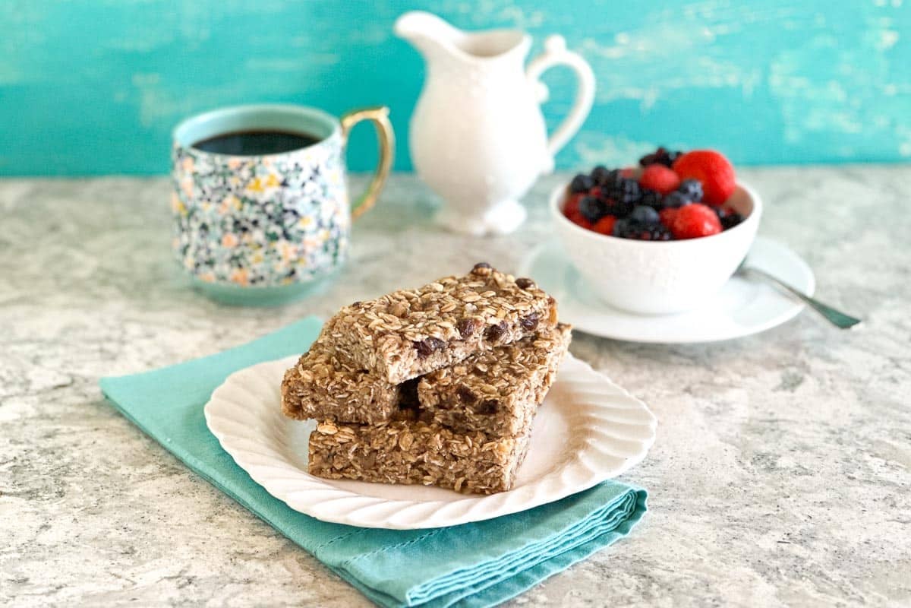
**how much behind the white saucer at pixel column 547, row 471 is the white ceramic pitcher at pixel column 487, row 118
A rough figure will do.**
20cm

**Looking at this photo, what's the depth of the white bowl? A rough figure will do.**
77cm

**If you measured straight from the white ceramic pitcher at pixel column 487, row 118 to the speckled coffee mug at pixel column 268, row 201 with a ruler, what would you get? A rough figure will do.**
15cm

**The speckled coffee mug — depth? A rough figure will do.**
79cm

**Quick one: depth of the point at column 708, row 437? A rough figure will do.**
71cm

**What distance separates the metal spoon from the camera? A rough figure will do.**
79cm

